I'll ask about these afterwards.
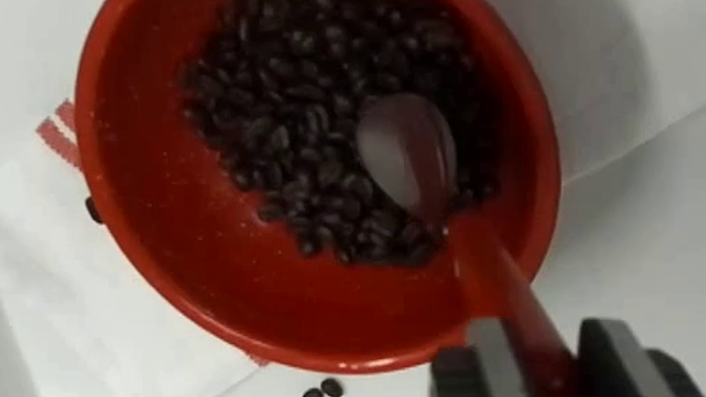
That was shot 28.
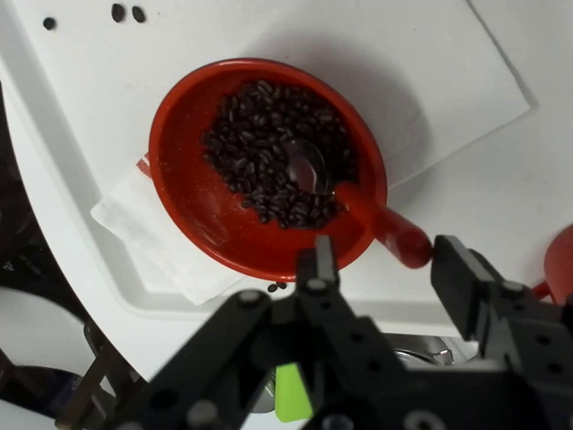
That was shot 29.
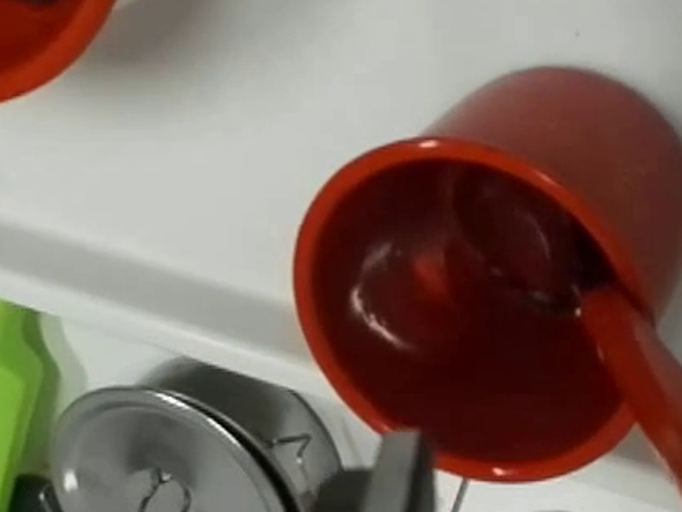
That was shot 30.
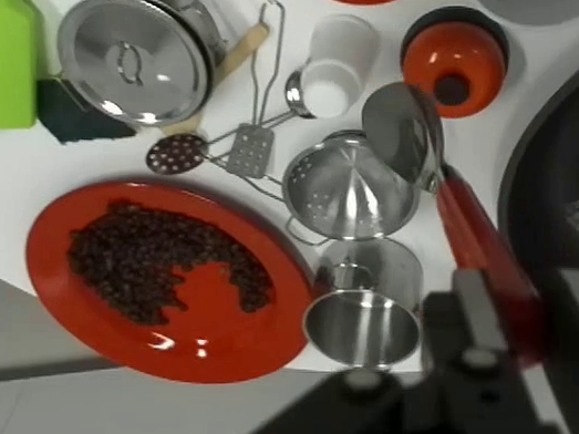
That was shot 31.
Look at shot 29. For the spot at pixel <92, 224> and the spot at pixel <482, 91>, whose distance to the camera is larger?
The spot at pixel <92, 224>
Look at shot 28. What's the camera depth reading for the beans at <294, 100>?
0.36 meters
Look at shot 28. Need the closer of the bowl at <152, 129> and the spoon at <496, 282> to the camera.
The spoon
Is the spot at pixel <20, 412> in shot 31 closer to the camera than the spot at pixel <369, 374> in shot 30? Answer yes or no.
No
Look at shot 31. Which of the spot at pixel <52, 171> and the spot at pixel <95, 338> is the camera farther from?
The spot at pixel <95, 338>
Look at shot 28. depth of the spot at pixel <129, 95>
0.35 meters
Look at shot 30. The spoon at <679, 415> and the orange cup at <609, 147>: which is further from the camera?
The orange cup
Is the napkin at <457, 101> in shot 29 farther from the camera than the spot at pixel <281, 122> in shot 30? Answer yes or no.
No
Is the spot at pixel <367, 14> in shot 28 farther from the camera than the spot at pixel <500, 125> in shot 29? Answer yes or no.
Yes
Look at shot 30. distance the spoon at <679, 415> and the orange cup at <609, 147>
0.10 meters
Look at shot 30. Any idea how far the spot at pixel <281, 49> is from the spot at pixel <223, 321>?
0.09 meters
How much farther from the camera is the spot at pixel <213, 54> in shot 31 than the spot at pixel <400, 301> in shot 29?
0.16 meters
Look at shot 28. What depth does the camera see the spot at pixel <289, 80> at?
0.36 meters
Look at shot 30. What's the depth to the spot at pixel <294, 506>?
0.39 meters
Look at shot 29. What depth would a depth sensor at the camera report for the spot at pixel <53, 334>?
1.21 meters
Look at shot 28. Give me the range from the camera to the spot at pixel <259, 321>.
0.36 meters
